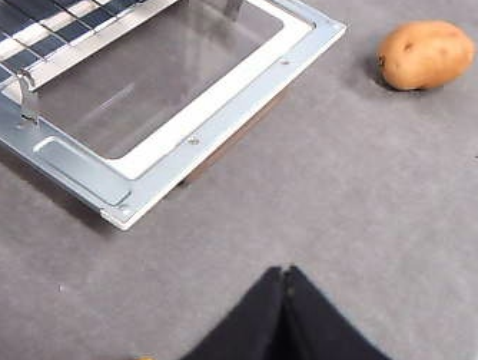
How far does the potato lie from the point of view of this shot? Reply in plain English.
The depth is 22.7 inches.
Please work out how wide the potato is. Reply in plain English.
Somewhere near 2.4 inches.
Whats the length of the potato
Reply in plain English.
It's about 3.5 inches long.
